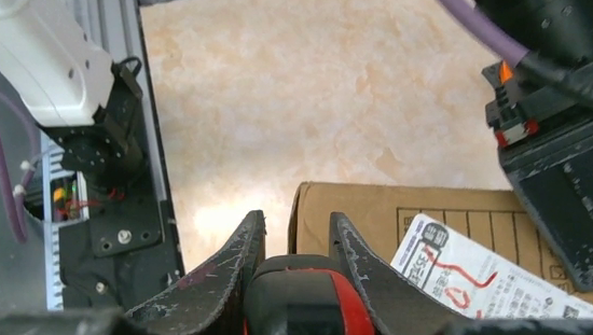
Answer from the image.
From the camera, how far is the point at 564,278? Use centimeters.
23
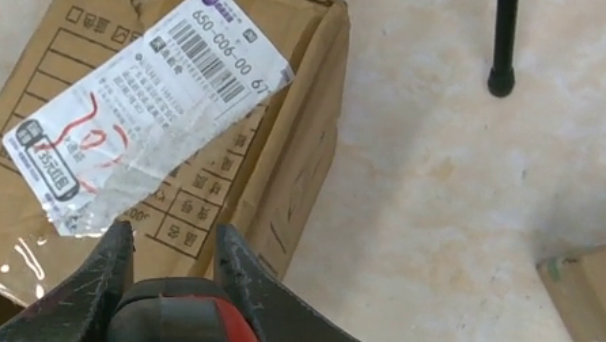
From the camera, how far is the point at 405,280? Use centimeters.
47
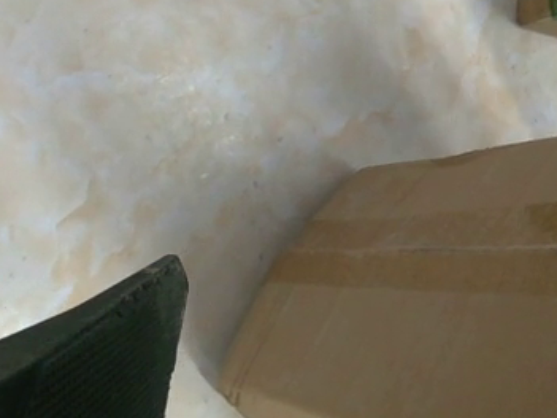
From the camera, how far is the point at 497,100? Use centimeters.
45
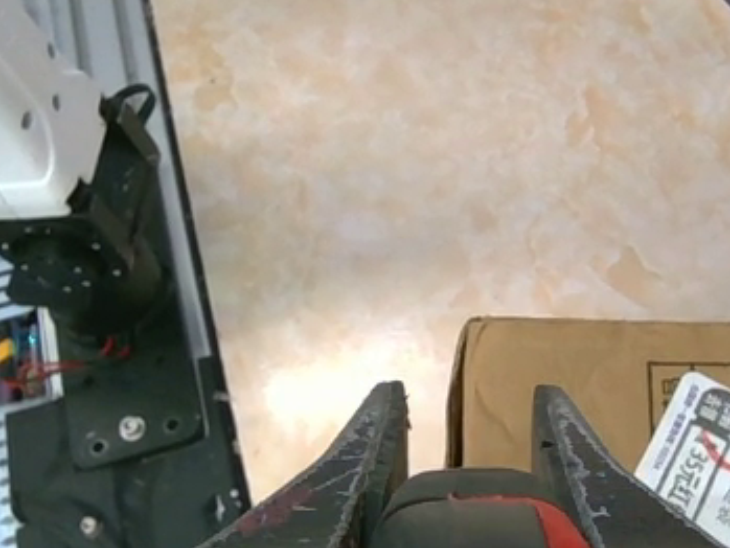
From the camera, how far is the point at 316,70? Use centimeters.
63
